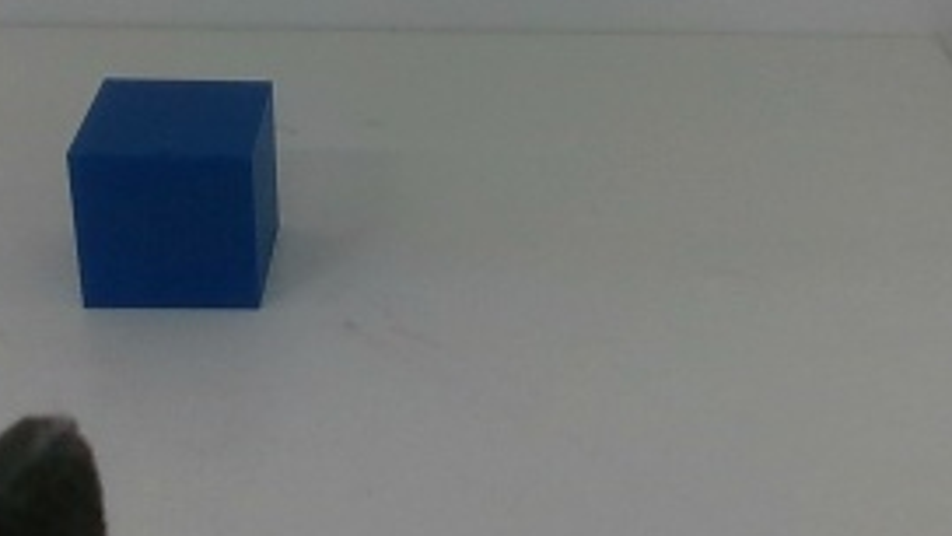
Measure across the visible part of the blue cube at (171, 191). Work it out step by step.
Real span ~ 6.7 cm
Opposite edges: (171, 82), (171, 306)
Apparent span = 306 - 82 = 224 px
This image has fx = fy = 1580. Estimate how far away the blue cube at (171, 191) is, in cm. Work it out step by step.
Distance = focal length * real span / apparent span = 1580 * 6.7 / 224 = 47.3 cm
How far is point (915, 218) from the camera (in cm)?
53.2
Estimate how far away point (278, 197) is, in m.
0.532
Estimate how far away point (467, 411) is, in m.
0.427
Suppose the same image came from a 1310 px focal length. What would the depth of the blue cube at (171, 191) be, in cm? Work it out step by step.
Distance = focal length * real span / apparent span = 1310 * 6.7 / 224 = 39.2 cm
